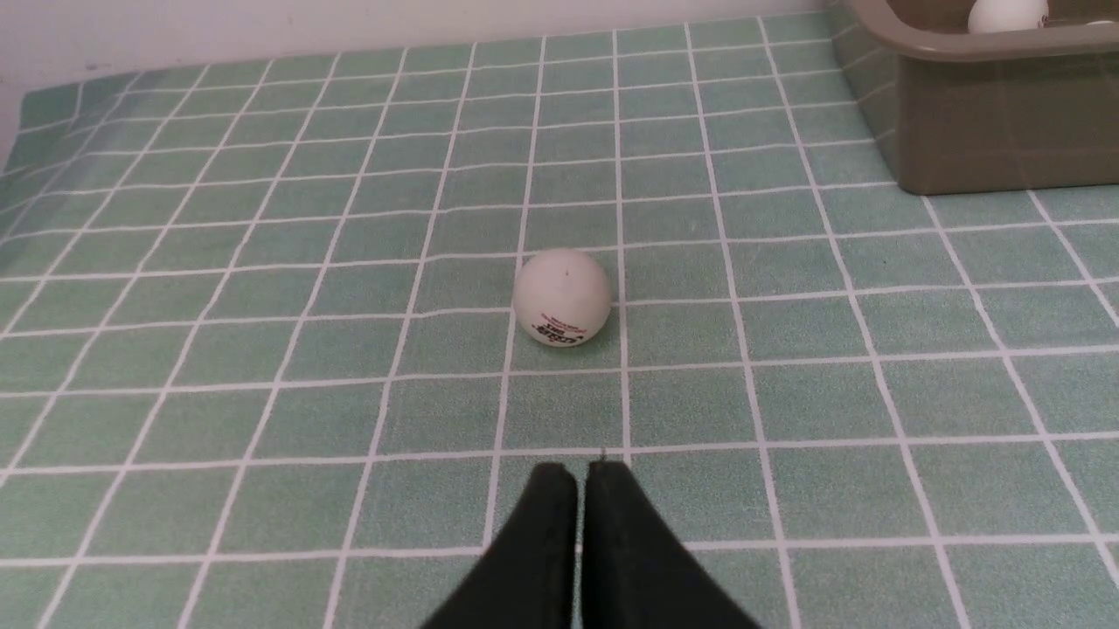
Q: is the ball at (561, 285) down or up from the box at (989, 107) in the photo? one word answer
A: Down
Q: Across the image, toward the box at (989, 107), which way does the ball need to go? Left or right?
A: Right
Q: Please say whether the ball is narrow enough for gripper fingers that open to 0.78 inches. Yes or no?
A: No
